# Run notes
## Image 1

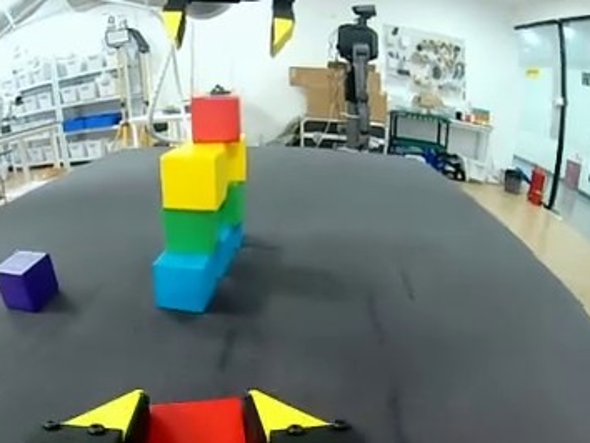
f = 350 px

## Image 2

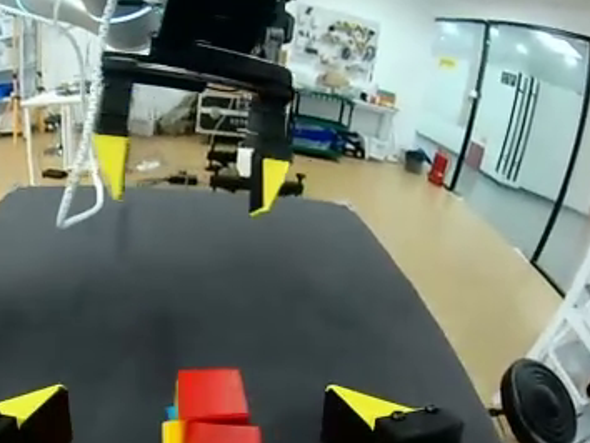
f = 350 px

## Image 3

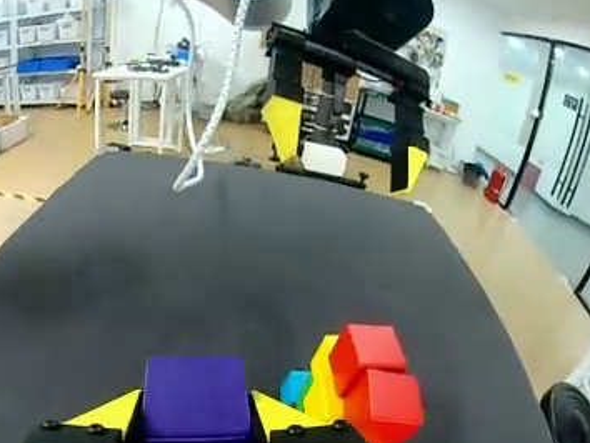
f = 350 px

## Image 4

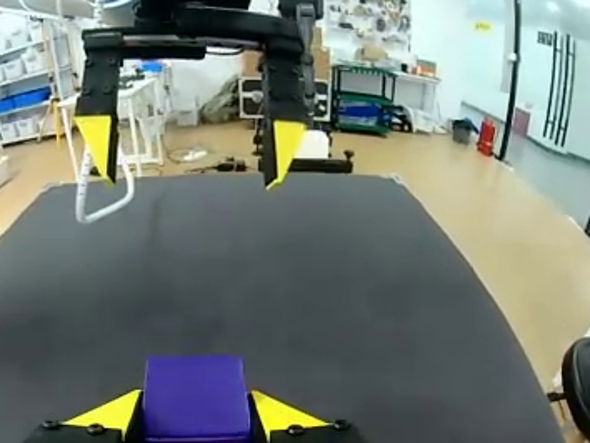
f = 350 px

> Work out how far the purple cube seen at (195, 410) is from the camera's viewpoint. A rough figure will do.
79 mm
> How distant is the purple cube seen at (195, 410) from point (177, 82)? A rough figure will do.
4166 mm
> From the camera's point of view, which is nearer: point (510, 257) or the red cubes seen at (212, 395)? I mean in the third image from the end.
The red cubes seen at (212, 395)
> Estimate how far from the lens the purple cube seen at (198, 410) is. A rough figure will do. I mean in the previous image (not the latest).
81 mm
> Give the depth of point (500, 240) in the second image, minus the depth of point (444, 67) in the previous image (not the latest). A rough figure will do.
-880 mm
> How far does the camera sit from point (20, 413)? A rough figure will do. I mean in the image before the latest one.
168 mm
